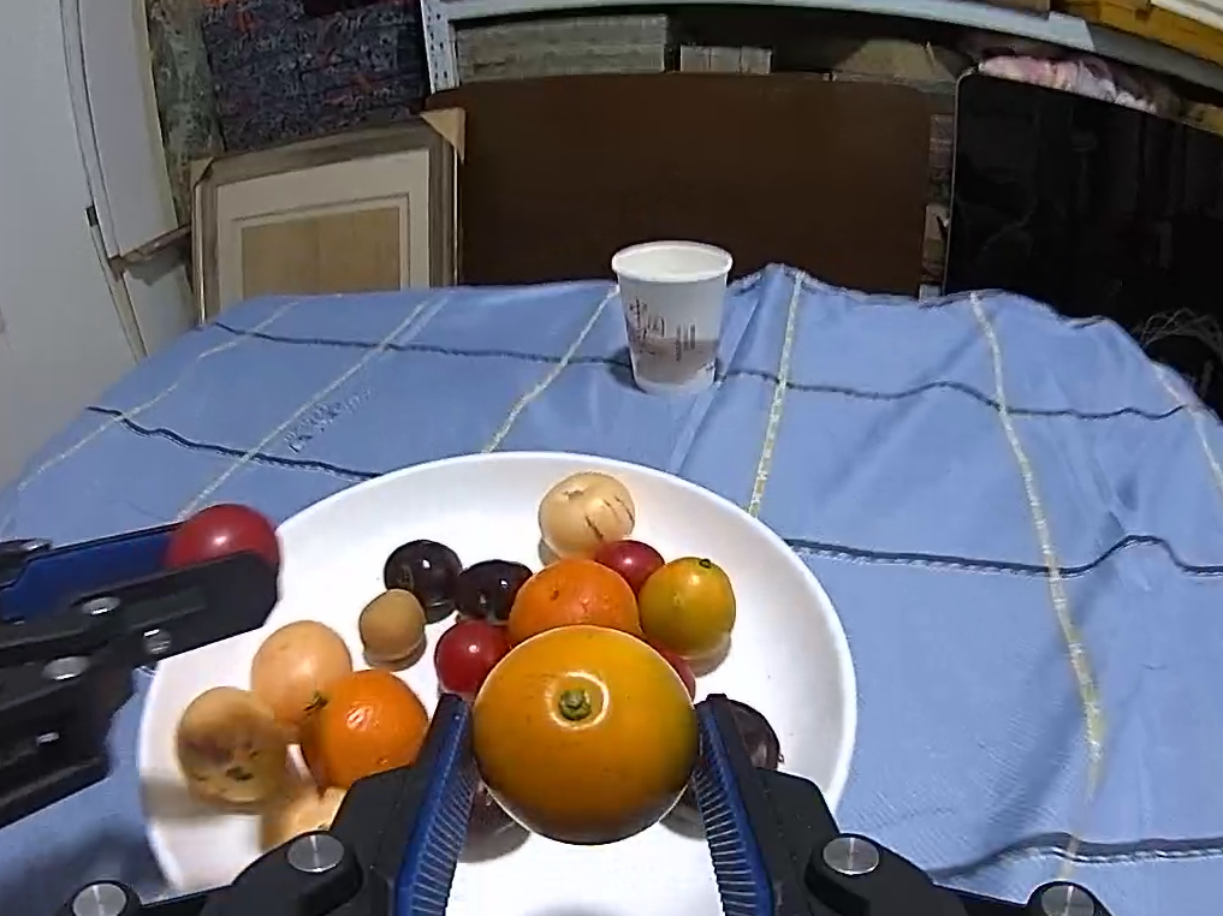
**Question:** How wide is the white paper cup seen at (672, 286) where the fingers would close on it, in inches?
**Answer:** 2.3 inches.

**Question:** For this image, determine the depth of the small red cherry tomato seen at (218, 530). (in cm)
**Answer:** 15.8 centimetres.

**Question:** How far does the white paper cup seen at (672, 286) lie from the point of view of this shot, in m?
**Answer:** 0.412 metres.

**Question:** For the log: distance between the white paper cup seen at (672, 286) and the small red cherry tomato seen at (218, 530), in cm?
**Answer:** 32.0 centimetres.

